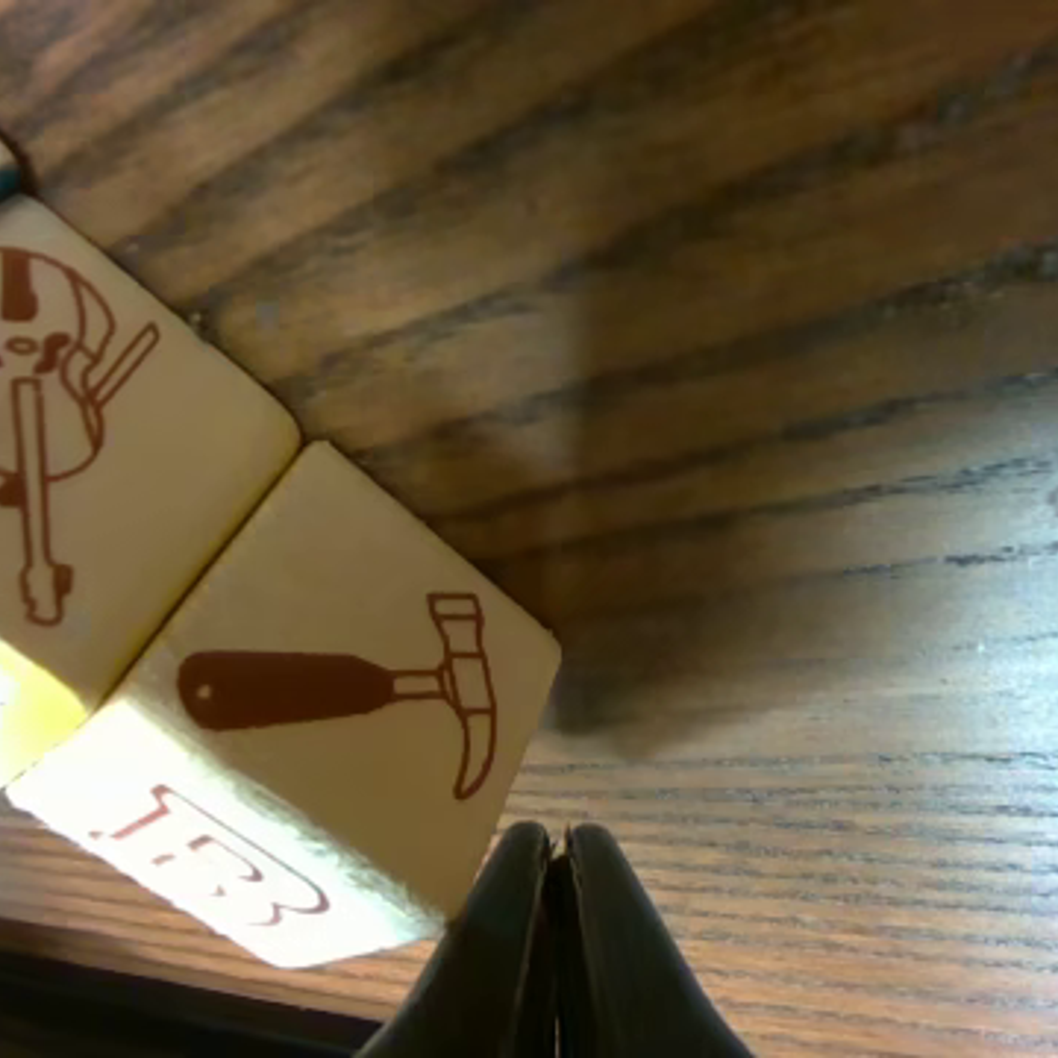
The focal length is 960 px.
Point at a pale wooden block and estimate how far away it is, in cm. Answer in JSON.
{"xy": [283, 777], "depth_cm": 7.1}
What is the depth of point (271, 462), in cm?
7.9
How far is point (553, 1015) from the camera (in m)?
0.07
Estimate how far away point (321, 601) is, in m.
0.08
